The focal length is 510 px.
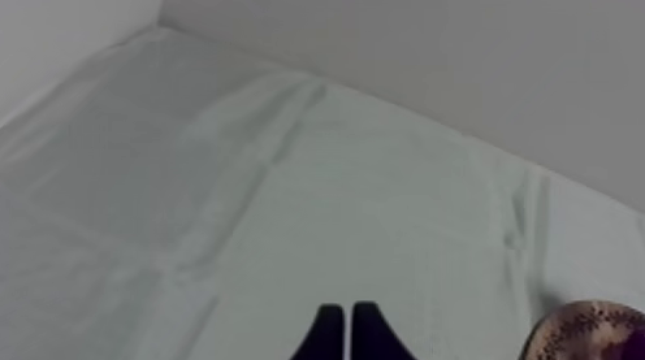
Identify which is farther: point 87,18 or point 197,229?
point 87,18

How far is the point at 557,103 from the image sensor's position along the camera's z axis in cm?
60.9

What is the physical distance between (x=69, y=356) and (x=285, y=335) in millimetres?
145

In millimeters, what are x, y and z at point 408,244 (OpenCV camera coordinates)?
(77, 57, 440)

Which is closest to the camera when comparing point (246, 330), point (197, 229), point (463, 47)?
point (246, 330)

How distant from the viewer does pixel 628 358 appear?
350 millimetres

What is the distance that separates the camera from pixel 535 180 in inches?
24.12

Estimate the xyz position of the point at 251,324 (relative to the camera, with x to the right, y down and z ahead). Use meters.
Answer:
(-0.048, 0.097, 0.329)

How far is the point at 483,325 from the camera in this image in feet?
1.246

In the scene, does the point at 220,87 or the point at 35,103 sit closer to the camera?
the point at 35,103

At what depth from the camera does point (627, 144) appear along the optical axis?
1.987 ft

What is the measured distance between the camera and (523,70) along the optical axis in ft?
1.969

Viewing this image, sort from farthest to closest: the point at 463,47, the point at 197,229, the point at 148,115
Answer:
the point at 463,47, the point at 148,115, the point at 197,229

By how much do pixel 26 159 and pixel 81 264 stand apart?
0.466ft

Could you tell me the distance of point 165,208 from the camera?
1.318 ft

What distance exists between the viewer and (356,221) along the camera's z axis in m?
0.447

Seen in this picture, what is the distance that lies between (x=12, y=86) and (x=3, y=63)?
3.3 cm

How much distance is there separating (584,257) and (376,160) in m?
0.261

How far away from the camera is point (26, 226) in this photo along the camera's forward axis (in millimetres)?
344

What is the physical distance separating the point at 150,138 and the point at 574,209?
0.508 m

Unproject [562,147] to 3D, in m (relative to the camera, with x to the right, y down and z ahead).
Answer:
(0.328, -0.048, 0.634)

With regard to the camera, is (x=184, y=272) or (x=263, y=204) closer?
(x=184, y=272)

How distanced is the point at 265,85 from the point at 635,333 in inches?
19.35
